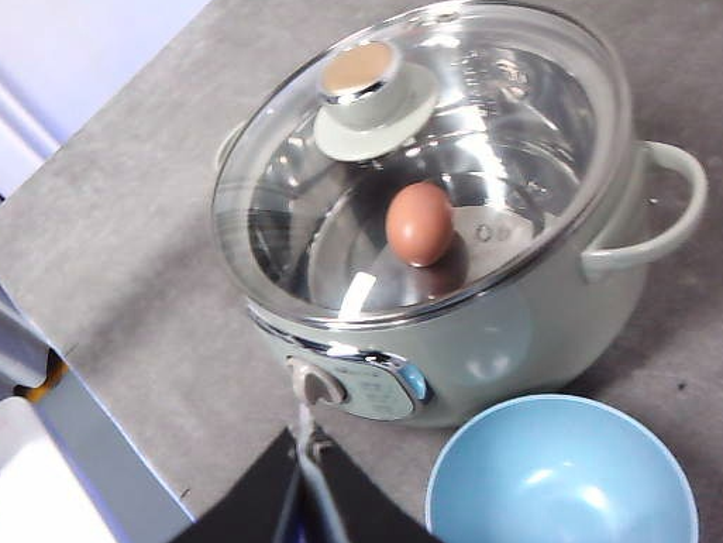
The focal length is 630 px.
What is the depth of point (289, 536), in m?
0.104
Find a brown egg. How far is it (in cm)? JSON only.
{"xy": [419, 224], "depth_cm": 38.1}
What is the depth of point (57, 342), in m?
0.620
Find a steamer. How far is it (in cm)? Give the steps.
Location: (505, 336)
Endpoints: (269, 346), (627, 83)
Apparent size = sqrt((627 - 269)^2 + (346 - 83)^2) = 444 px
Actual size ≈ 22.8 cm
Depth = focal length * actual size / apparent size = 630 * 22.8 / 444 = 32.4 cm
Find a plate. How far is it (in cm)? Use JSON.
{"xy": [561, 492], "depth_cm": 34.2}
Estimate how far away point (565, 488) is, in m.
0.341
